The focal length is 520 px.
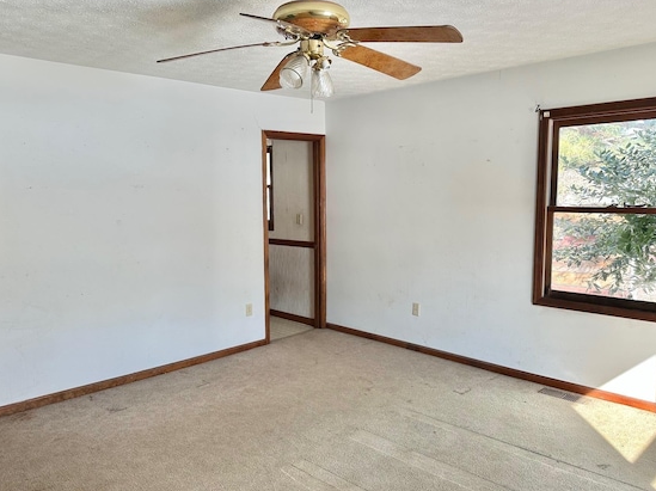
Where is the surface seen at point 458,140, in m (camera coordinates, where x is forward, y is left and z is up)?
(4.15, -1.03, 0.83)

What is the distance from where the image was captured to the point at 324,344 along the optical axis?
479 cm

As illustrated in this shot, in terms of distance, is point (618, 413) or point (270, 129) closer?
point (618, 413)

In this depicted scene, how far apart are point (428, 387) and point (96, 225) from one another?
8.63 ft

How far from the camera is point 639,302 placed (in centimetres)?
339

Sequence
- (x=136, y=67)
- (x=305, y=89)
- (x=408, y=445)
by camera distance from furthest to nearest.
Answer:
(x=305, y=89) > (x=136, y=67) > (x=408, y=445)

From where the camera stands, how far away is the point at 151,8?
2.40 meters

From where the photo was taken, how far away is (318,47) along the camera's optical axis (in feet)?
6.84

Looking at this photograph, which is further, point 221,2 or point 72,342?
point 72,342

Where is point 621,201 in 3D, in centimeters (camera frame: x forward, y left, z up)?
(341, -190, 29)

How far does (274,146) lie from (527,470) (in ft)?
13.7

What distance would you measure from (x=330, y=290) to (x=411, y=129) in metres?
1.81

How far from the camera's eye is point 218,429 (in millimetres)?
3079

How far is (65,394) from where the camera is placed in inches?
139

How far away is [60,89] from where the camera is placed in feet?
11.2

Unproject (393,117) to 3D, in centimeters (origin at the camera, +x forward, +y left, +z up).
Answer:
(458, -57, 112)

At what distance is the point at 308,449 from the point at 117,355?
5.82 feet

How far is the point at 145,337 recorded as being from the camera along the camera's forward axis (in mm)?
3958

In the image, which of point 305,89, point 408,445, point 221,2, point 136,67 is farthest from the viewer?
point 305,89

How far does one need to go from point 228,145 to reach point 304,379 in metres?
2.02

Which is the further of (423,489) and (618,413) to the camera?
(618,413)

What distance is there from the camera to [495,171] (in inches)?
156

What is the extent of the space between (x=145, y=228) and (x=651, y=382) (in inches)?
142
